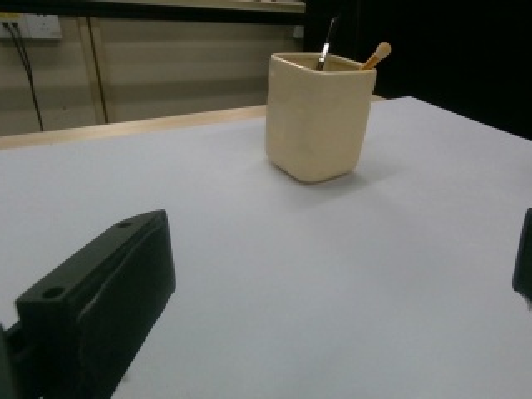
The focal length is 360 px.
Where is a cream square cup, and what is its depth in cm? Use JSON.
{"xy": [320, 100], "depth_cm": 31.1}
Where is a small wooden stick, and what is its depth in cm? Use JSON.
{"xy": [383, 50], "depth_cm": 33.3}
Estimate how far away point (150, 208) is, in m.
0.297
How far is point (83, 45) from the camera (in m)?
1.238
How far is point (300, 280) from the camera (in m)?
0.247
